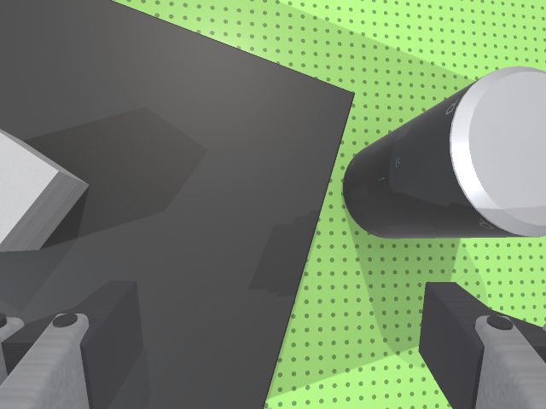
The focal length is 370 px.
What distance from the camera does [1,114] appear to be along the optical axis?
13.2 cm

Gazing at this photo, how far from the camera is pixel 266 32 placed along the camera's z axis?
25.4cm

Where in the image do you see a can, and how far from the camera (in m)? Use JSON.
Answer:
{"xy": [459, 165], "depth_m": 0.135}

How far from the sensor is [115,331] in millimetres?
88

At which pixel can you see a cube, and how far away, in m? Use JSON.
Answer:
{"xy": [31, 195], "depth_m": 0.105}

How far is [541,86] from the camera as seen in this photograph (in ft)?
0.460

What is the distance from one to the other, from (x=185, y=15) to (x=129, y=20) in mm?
116

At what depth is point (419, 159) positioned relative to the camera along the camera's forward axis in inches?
6.18

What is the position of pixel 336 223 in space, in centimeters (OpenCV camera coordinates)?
(4.2, 1.3, 24.9)

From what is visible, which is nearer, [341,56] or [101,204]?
[101,204]

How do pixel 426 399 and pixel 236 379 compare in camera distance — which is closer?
pixel 236 379

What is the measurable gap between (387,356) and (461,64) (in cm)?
21.6

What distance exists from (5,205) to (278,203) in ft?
0.286

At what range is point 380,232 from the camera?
0.230 metres

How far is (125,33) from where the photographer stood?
142mm

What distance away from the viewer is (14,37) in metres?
0.135

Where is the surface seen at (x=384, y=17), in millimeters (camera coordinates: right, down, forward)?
(81, -135, 270)

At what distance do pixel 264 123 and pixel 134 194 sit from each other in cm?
5.6

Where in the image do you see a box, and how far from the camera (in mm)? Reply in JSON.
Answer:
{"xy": [170, 189], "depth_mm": 139}

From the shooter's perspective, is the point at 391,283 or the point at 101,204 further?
the point at 391,283
